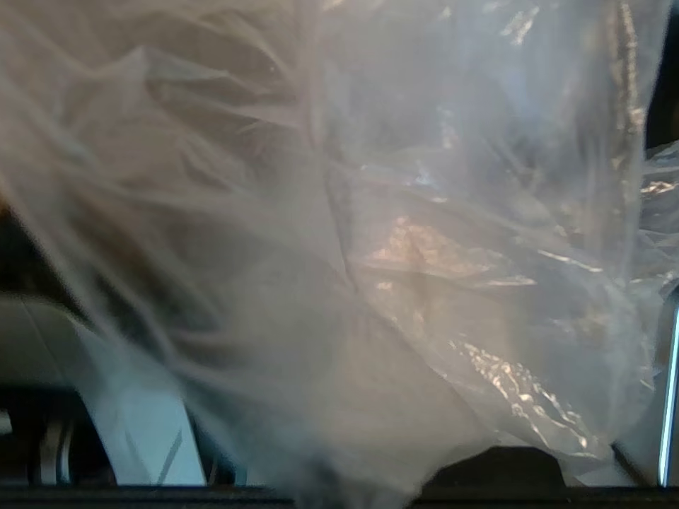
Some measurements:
Query: Guess how far point column 19, row 375 is from the lens. [inches] Round it. Number only.
Result: 18
Query: Straight-line distance, point column 34, row 299 to point column 126, row 404? [inches] Round it. Number only.
Result: 5
Query: Measure how far point column 11, row 309 and point column 57, row 338 are from each other. [inches] Round it. Number only.
Result: 2
Query: what is distance of point column 10, row 396 to the camera
[inches] Round it. Number only.
Result: 18
Query: Can you tell how far point column 34, row 299 is from the camera? [inches] Round it. Number only.
Result: 17
Query: I want to know how far point column 126, row 404 is from the camera. [inches] Round it. Number only.
Result: 19
Query: Tell me if point column 57, row 338 is beyond 7.4in from the camera. Reply YES or NO.
Result: YES
